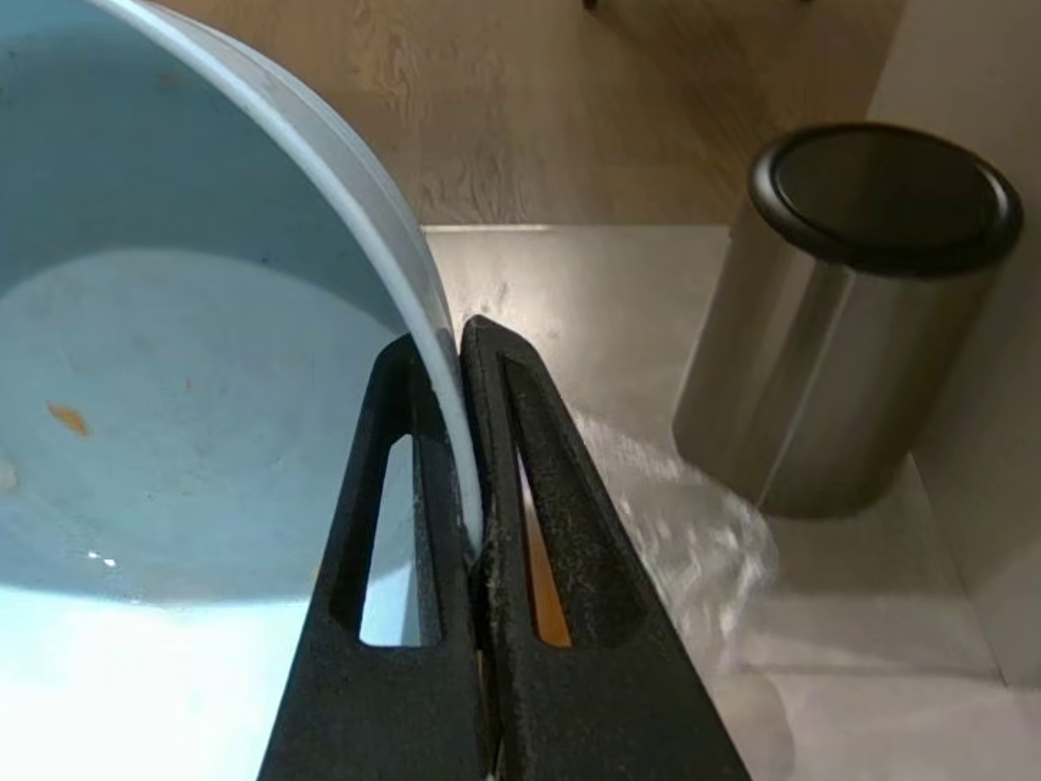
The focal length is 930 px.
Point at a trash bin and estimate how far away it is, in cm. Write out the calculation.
Pixel: (877, 226)
Edges: (727, 261), (947, 373)
Size in pixels = sqrt((947 - 727)^2 + (373 - 261)^2) = 247 px
True size ≈ 19.9 cm
Distance from the camera = focal length * true size / size in pixels = 930 * 19.9 / 247 = 74.9 cm
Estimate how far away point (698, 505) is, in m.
0.560
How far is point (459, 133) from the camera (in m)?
1.411
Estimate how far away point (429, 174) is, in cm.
133.8
